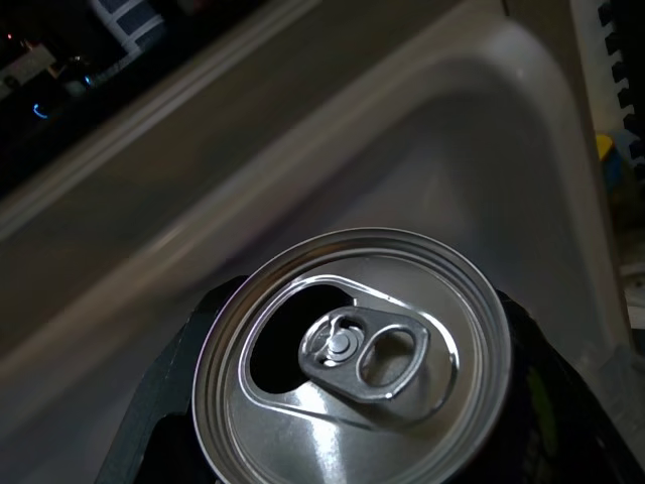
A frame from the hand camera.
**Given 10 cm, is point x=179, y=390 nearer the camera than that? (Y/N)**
Y.

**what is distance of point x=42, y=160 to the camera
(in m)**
Estimated at 0.106 m.

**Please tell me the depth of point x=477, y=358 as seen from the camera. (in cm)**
It's about 6.6 cm away.

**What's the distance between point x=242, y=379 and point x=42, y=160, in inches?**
~3.3 in

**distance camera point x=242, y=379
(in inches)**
Estimated at 2.8 in.

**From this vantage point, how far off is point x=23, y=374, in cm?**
That's 11.5 cm.

